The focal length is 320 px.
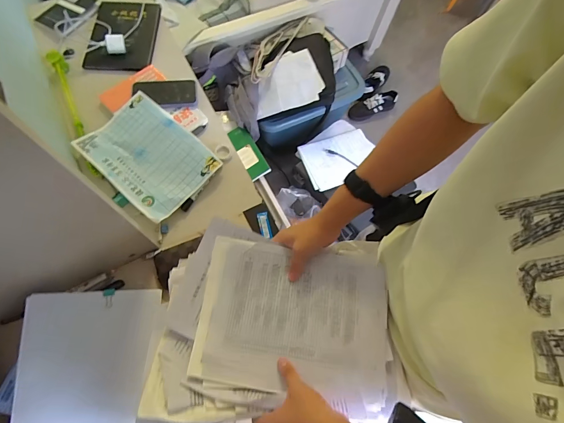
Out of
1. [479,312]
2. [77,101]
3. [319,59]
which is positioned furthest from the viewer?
[319,59]

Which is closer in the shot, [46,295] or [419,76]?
[46,295]

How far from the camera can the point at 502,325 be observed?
0.292 metres

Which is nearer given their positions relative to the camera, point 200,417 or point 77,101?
point 200,417

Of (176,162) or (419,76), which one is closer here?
(176,162)

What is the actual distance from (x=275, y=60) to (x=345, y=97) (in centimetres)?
35.7

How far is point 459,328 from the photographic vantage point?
1.068 feet

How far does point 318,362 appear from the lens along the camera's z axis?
0.497m

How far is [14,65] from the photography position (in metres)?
1.107

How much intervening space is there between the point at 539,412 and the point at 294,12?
144.5 centimetres

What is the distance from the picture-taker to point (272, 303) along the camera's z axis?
1.744ft

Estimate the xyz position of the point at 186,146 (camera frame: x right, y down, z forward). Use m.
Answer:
(-0.224, -0.152, 0.718)

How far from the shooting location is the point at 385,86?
5.683ft

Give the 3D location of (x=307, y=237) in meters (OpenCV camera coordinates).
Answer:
(0.041, 0.041, 0.516)

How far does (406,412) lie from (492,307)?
0.176 meters

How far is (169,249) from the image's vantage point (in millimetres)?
658

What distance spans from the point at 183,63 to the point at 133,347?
2.377 feet

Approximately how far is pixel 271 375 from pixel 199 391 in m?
0.108

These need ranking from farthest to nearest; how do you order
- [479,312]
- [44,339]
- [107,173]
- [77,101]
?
[77,101] → [107,173] → [44,339] → [479,312]

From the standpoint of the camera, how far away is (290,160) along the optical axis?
1577 mm

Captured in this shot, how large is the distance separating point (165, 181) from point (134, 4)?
57.2 centimetres

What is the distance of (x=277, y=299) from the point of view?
0.533 m

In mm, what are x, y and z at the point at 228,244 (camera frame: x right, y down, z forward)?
(-91, 54, 532)
